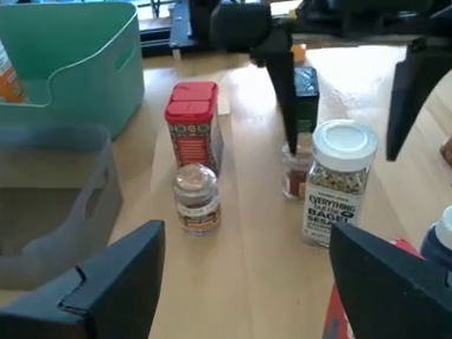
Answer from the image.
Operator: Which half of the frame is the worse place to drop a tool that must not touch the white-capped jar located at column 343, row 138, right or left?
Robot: right
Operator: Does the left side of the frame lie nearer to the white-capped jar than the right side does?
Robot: no
